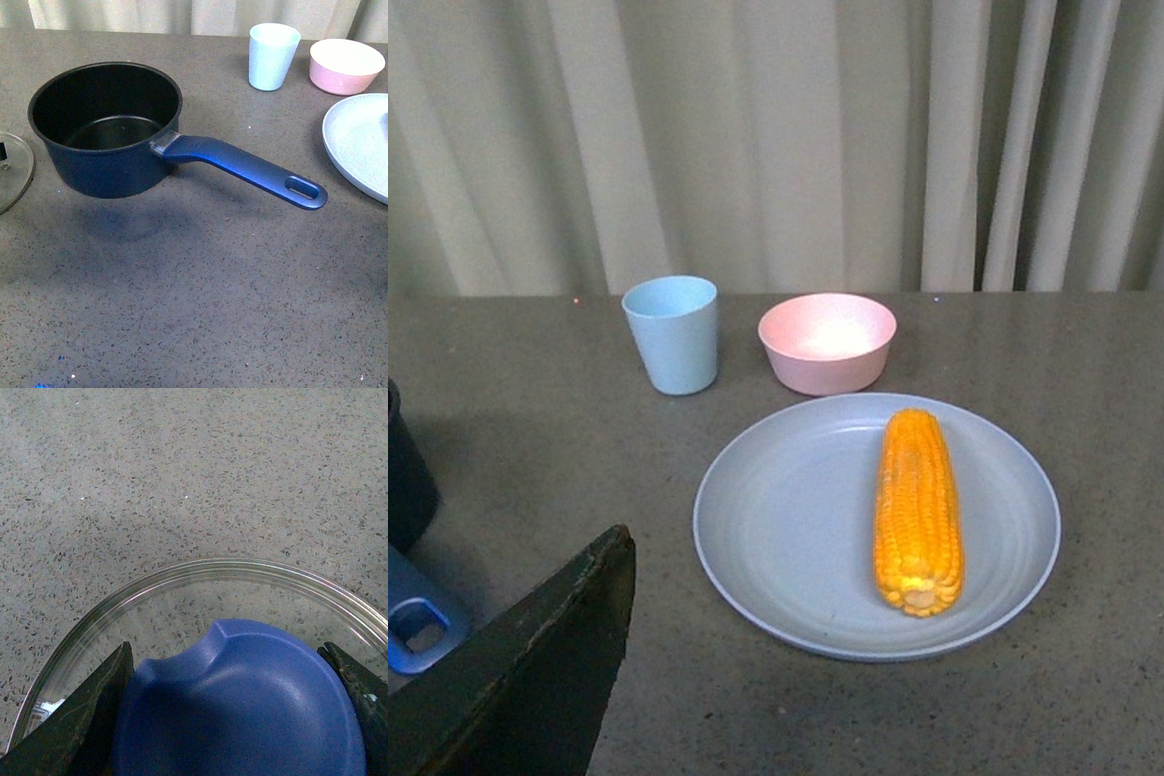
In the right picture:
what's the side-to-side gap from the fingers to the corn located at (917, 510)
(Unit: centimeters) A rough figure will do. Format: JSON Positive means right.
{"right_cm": 3}
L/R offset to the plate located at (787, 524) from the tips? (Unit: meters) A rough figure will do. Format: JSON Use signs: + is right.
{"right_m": -0.05}
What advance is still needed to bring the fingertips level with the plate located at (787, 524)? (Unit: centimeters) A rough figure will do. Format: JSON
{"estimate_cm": 24}
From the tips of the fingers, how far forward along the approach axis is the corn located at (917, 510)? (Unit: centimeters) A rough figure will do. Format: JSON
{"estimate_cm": 21}
